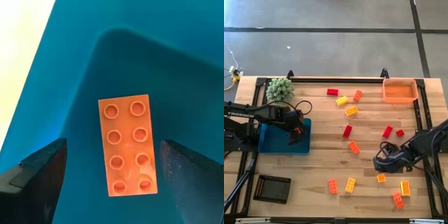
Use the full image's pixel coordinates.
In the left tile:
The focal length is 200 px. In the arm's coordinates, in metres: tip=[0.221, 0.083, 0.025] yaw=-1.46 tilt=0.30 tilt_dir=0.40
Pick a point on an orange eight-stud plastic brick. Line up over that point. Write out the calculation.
Orange eight-stud plastic brick: pixel (128, 144)
Spot straight below the gripper: (117, 145)
Gap right in the image ≈ 0.006 m
Gap up in the image ≈ 0.000 m
Image right, in the arm's axes = (cos(yaw), sin(yaw)) = (cos(-1.46), sin(-1.46)) = (0.111, -0.994)
Image up, in the arm's axes = (-sin(yaw), cos(yaw)) = (0.994, 0.111)
Move = gap right * image right + gap up * image up = 0.006 * (0.111, -0.994) + 0.000 * (0.994, 0.111) = (0.001, -0.006) m
Goal = tip + move = (0.221, 0.083) + (0.001, -0.006) = (0.222, 0.077) m
Length of the move = sqrt(0.001^2 + (-0.006)^2) = 0.006 m
Lined up already (within 0.02 m)? 0.006 < 0.02, so yes
